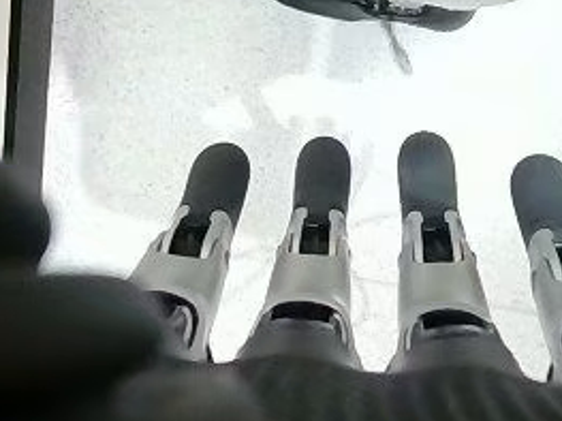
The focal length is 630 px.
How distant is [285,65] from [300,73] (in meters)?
0.015

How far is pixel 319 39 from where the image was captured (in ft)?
1.801

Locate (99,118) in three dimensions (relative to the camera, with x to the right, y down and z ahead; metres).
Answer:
(-0.166, -0.085, 0.591)

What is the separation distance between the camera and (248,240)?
0.610 metres

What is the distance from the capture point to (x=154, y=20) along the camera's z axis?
0.562 metres

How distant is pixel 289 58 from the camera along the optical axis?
1.826 ft

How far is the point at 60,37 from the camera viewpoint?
0.575 meters

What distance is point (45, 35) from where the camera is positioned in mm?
567

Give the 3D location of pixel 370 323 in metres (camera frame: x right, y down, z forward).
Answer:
(0.086, 0.108, 0.612)

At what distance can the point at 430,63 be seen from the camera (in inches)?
21.25

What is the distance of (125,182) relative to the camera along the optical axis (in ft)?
1.988

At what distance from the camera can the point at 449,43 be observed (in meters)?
0.533

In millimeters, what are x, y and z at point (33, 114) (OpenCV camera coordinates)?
(-219, -86, 575)

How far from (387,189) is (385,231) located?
41mm
